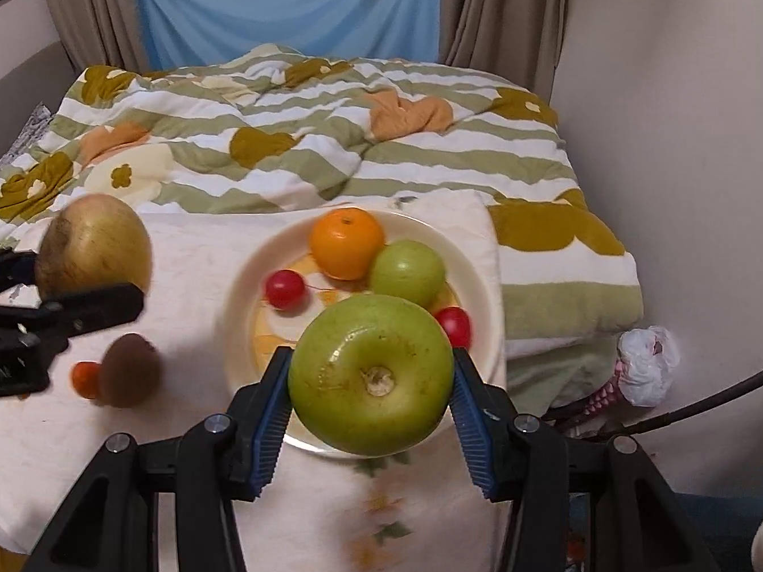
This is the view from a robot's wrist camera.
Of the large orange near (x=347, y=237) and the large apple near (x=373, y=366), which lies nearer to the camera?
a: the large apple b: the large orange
a

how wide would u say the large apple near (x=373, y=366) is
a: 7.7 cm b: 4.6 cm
b

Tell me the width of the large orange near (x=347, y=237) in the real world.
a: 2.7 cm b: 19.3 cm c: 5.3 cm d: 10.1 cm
c

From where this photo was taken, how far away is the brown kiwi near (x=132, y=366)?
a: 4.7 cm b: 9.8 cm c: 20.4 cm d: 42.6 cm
c

